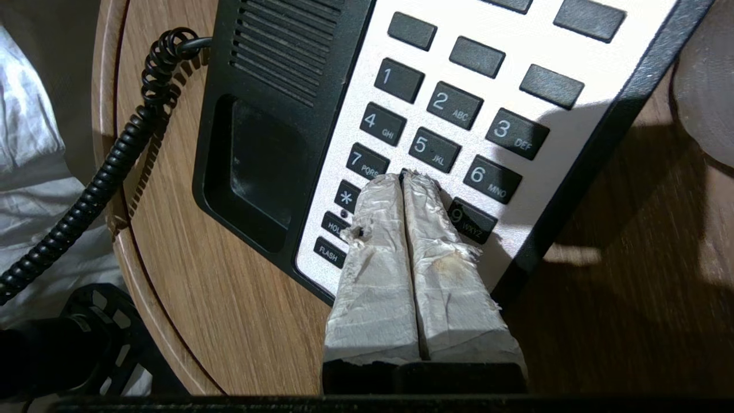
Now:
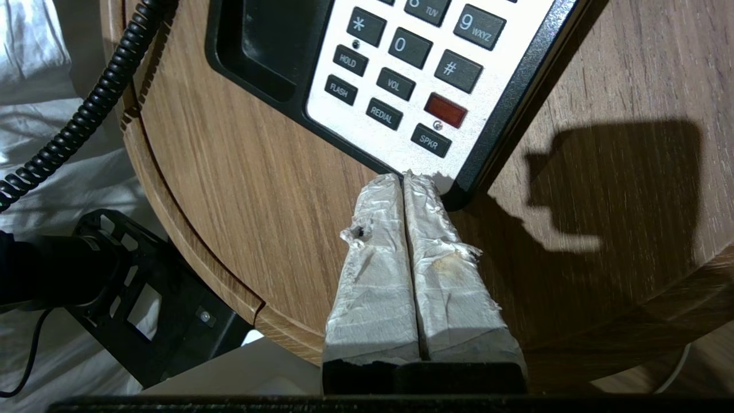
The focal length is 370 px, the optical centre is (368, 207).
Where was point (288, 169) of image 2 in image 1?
[281, 296]
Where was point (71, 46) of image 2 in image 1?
[65, 131]
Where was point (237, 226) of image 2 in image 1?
[229, 345]
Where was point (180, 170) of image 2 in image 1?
[170, 282]
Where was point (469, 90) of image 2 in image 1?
hidden
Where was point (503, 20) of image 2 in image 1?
[498, 220]
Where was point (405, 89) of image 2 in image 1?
hidden
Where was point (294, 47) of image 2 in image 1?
[283, 194]
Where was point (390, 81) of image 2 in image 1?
hidden
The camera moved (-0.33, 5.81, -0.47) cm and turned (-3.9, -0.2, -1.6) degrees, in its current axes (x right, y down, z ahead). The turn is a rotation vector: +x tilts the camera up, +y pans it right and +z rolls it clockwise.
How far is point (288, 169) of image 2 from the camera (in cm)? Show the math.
Same point in image 1: (281, 296)
Lens distortion: small
Corrected for the turn = (281, 296) rotated by (3.9, 0.2, 1.6) degrees = (281, 267)
Disparity in y = 267 - 169 = 98 px
Pixels from centre = 267 - 207 = 60 px
Depth = (focal length * move down - pixels from centre * move ahead) / disparity = (370 * 5.81 - 60 * (-0.47)) / 98 = (2149.7 - (-28.2)) / 98 = 2177.9 / 98 = 22.2 cm
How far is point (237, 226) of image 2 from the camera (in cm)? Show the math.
Same point in image 1: (229, 345)
Lens distortion: small
Corrected for the turn = (229, 345) rotated by (3.9, 0.2, 1.6) degrees = (230, 313)
Disparity in y = 313 - 226 = 87 px
Pixels from centre = 313 - 207 = 106 px
Depth = (focal length * move down - pixels from centre * move ahead) / disparity = (370 * 5.81 - 106 * (-0.47)) / 87 = (2149.7 - (-49.82)) / 87 = 2199.52 / 87 = 25.3 cm
